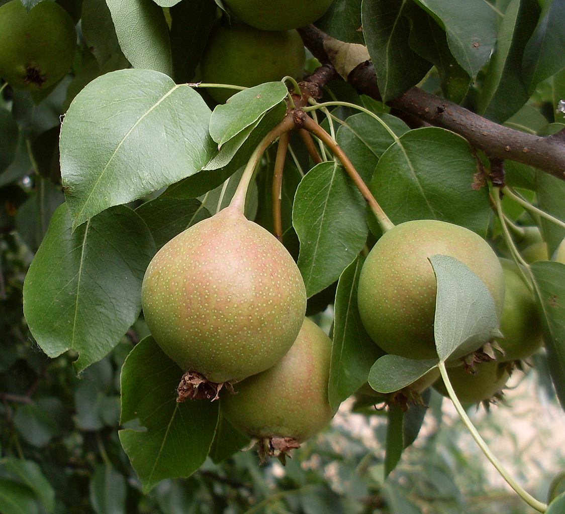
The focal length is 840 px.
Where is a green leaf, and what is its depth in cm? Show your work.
Location: (87, 282)
Endpoints: (54, 356), (122, 206)
Span in the image = √((122 - 54)² + (356 - 206)²) = 165 px
Actual span ≈ 6.3 cm
Depth = focal length × actual span / span in the image = 840 × 6.3 / 165 = 32.1 cm
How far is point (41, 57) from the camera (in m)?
0.369
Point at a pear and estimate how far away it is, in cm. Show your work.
Location: (223, 299)
Endpoints: (213, 216), (235, 380)
Span in the image = √((235 - 213)² + (380 - 216)²) = 165 px
Actual span ≈ 5.6 cm
Depth = focal length × actual span / span in the image = 840 × 5.6 / 165 = 28.5 cm
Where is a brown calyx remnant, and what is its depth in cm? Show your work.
Location: (199, 387)
Endpoints: (177, 387), (232, 389)
Span in the image = √((232 - 177)² + (389 - 387)²) = 55 px
Actual span ≈ 2.0 cm
Depth = focal length × actual span / span in the image = 840 × 2.0 / 55 = 30.5 cm
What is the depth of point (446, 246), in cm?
30.4
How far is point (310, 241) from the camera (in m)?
0.330
